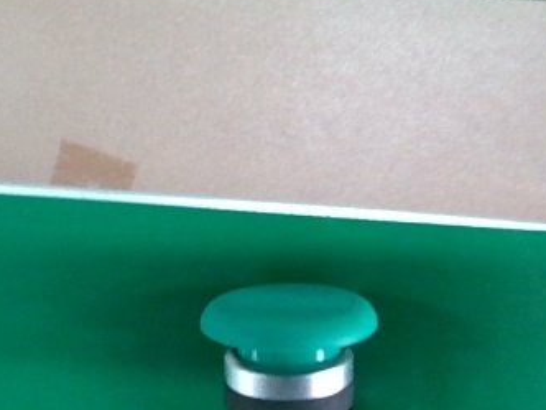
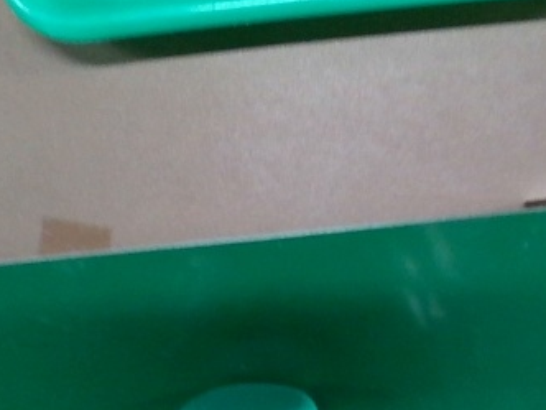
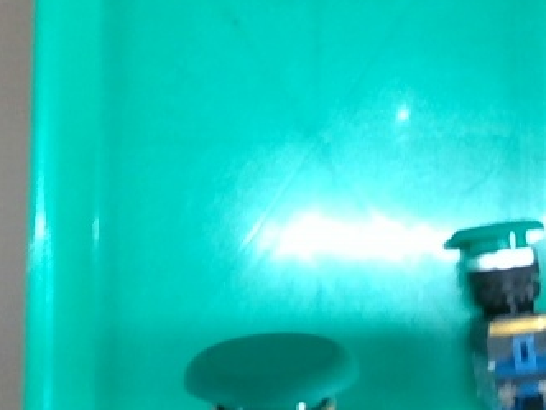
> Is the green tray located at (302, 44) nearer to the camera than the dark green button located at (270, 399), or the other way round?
The dark green button
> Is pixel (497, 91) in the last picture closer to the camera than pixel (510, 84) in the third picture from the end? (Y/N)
N
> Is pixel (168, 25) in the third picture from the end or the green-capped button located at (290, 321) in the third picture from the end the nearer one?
The green-capped button located at (290, 321) in the third picture from the end
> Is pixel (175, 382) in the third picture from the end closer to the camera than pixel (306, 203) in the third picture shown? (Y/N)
Y
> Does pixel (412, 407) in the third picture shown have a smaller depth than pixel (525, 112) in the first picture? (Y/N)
N
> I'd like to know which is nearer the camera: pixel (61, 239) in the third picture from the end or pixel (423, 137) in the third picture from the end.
Pixel (61, 239) in the third picture from the end
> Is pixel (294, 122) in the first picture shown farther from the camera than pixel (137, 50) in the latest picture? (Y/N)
N
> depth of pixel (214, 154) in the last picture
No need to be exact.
30 centimetres
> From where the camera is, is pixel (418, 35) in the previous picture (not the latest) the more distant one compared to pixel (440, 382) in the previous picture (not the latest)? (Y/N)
Y
